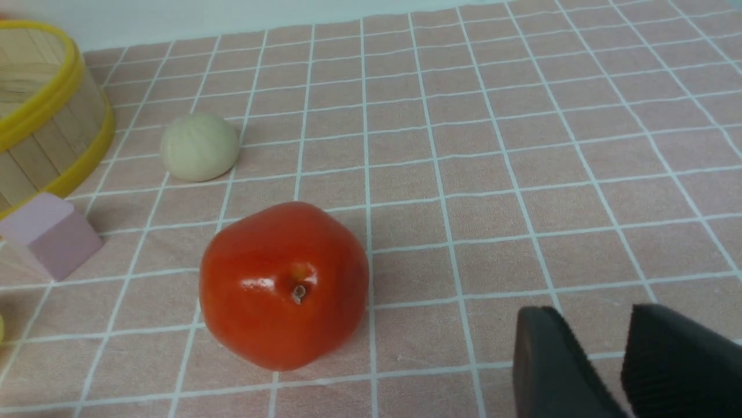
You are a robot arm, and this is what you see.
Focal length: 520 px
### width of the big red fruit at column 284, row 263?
7.9 centimetres

